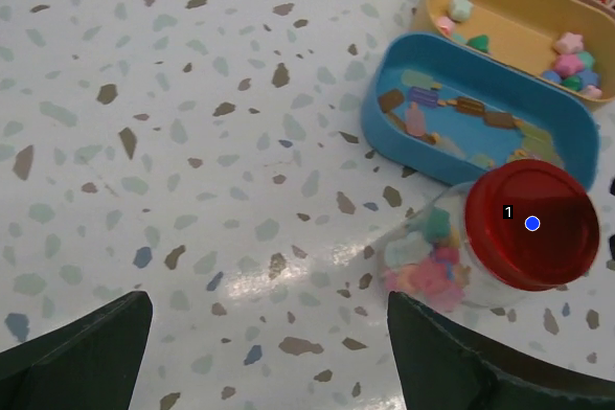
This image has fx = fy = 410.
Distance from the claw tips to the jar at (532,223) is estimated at 132 millimeters.
